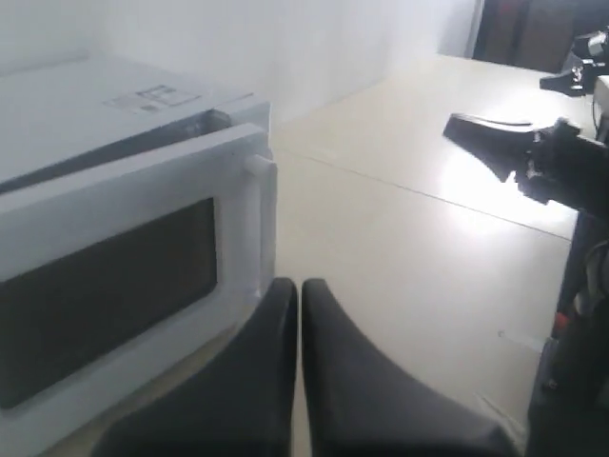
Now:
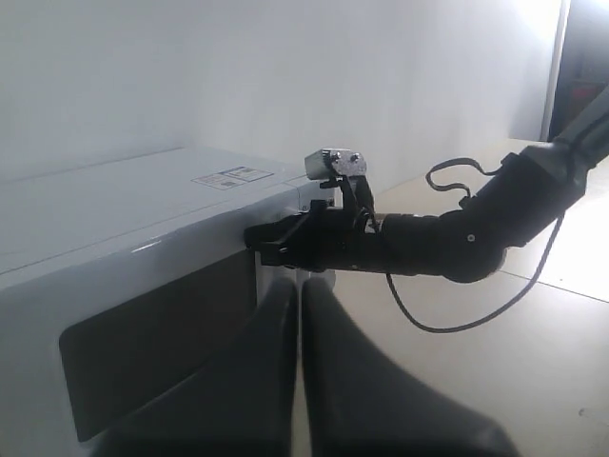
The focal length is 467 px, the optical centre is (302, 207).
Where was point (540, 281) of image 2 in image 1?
[458, 203]
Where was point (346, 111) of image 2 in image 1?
[277, 22]
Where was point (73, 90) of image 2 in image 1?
out of view
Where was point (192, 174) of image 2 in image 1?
[102, 94]
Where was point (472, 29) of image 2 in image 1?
out of view
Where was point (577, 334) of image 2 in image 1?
[495, 257]
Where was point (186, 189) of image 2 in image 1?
[96, 114]
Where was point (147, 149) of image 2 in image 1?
[43, 60]
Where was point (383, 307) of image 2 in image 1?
[316, 236]
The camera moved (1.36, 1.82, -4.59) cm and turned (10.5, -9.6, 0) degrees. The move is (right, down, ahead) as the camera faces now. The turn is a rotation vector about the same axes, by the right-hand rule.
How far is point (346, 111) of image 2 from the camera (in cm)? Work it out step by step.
Same point in image 1: (277, 22)
Lens distortion: small
Without the rotation = (277, 22) rotated by (-10.5, 9.6, 0) degrees = (355, 115)
Shift in x = 355 - 346 = 9 px, too small to triangulate
Depth ≈ 105.2 cm
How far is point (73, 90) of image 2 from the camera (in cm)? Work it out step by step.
Same point in image 1: out of view, so can't triangulate
Depth ≈ 62.4 cm
